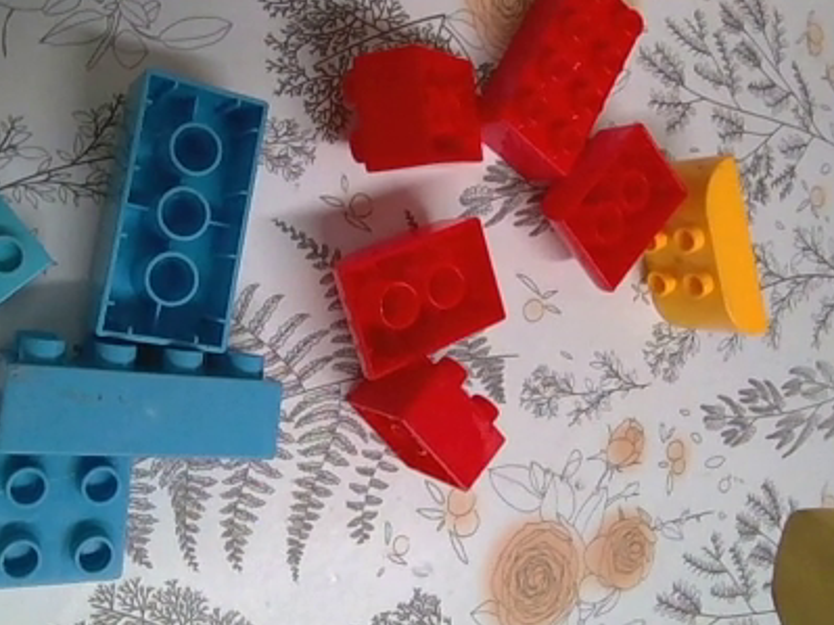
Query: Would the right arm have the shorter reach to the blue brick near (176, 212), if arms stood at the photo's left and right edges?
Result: no
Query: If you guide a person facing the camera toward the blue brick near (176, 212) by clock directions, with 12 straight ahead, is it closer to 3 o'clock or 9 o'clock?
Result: 3 o'clock
